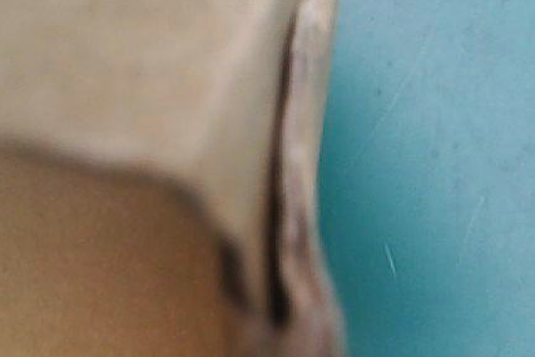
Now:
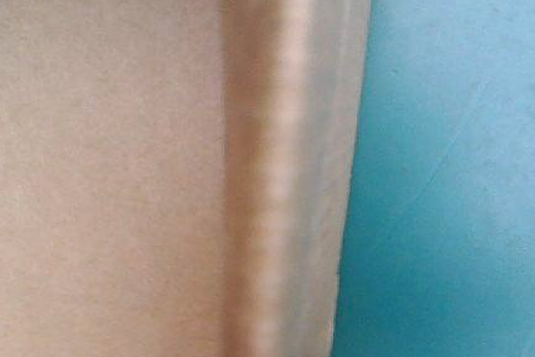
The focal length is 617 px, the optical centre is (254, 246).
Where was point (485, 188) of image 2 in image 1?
[436, 106]
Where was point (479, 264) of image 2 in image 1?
[433, 164]
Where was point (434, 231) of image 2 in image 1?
[399, 139]
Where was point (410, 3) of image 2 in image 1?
out of view
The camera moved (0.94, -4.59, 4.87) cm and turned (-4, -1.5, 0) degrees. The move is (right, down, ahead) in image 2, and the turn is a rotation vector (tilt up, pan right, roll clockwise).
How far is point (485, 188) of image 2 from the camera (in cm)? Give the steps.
In image 1: (436, 106)
Lens distortion: small
With the camera's turn undone = (436, 106) rotated by (4, 1.5, 0) degrees = (457, 59)
Parallax in y = 59 - 188 = -129 px
Pixels from centre = 59 - 246 = -187 px
Depth = (focal length * move down - pixels from centre * move ahead) / parallax = (617 * (-4.59) - (-187) * 4.87) / (-129) = (-2832.03 - (-910.69)) / (-129) = -1921.34 / (-129) = 14.9 cm
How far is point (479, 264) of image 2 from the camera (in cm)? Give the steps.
In image 1: (433, 164)
Lens distortion: small
With the camera's turn undone = (433, 164) rotated by (4, 1.5, 0) degrees = (453, 119)
Parallax in y = 119 - 264 = -145 px
Pixels from centre = 119 - 246 = -127 px
Depth = (focal length * move down - pixels from centre * move ahead) / parallax = (617 * (-4.59) - (-127) * 4.87) / (-145) = (-2832.03 - (-618.49)) / (-145) = -2213.54 / (-145) = 15.3 cm
